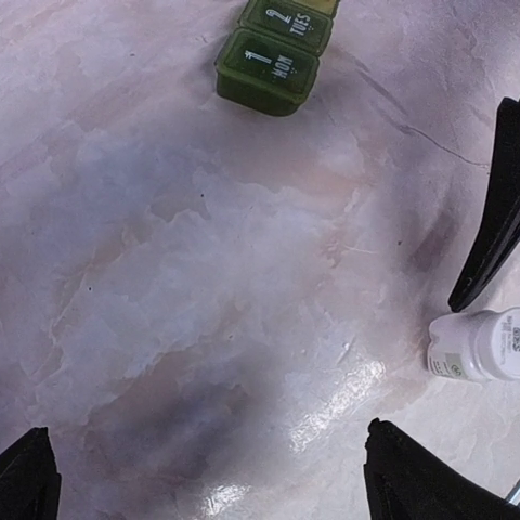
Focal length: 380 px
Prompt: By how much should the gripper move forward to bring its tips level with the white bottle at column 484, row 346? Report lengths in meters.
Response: 0.019 m

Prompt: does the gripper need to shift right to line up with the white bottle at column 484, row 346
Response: Yes

